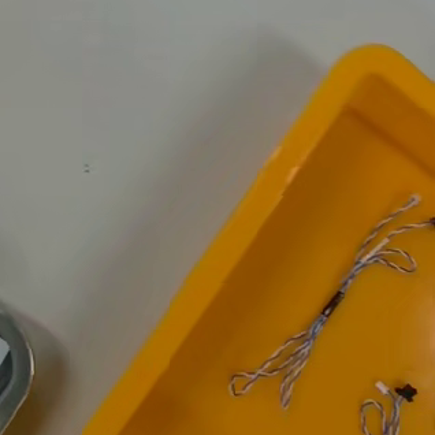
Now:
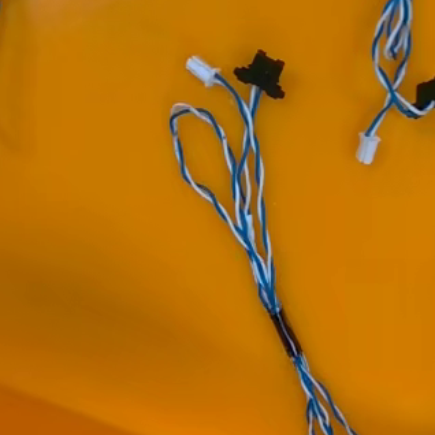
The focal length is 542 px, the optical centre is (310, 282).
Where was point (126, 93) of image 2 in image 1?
[347, 392]
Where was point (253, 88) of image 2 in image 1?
[400, 396]
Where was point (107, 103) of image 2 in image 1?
[338, 395]
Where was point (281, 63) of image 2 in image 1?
[415, 389]
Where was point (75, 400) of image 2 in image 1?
out of view
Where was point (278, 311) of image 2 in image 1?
out of view
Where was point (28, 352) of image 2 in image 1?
out of view
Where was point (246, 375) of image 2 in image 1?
out of view
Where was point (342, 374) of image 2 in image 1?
out of view
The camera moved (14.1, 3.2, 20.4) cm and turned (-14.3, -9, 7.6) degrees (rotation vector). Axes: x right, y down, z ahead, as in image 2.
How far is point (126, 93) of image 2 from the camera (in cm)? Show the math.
Match in image 1: (347, 392)
Lens distortion: small
Without the rotation = (347, 392) rotated by (14.3, 9, -7.6) degrees = (438, 245)
Shift in x = 438 - 126 = 312 px
Pixels from centre = 438 - 310 = 128 px
Depth = (focal length * move right - pixels from centre * move ahead) / shift = (542 * 14.1 - 128 * 20.4) / 312 = (7642.2 - 2611.2) / 312 = 5031 / 312 = 16.1 cm
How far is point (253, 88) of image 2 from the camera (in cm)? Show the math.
Match in image 1: (400, 396)
Lens distortion: small
Without the rotation = (400, 396) rotated by (14.3, 9, -7.6) degrees = (494, 242)
Shift in x = 494 - 253 = 241 px
Pixels from centre = 494 - 310 = 184 px
Depth = (focal length * move right - pixels from centre * move ahead) / shift = (542 * 14.1 - 184 * 20.4) / 241 = (7642.2 - 3753.6) / 241 = 3888.6 / 241 = 16.1 cm
